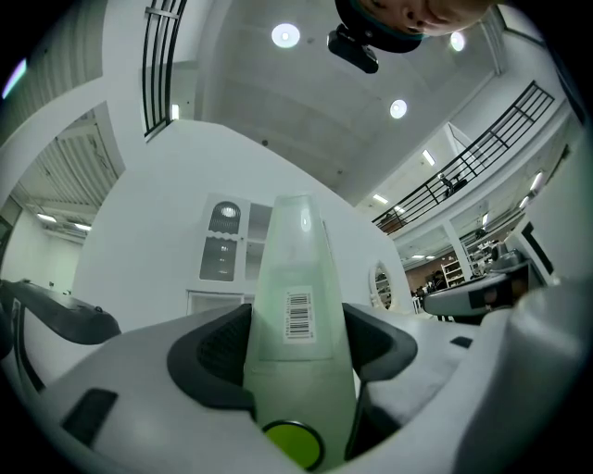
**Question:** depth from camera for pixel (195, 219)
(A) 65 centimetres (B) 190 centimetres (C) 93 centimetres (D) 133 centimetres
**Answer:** (C)

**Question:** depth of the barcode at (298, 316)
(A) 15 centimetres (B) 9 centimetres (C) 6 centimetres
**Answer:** (B)

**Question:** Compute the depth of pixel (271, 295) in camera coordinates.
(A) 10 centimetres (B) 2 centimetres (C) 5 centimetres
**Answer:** (A)

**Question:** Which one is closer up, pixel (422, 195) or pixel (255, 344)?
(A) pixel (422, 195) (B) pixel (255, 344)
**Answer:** (B)

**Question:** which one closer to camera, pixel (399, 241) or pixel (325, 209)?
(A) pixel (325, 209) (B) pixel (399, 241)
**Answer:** (A)

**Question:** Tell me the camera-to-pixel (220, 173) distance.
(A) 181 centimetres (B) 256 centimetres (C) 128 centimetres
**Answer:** (C)

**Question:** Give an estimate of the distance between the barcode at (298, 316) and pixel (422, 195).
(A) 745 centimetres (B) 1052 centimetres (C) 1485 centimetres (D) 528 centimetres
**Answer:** (D)

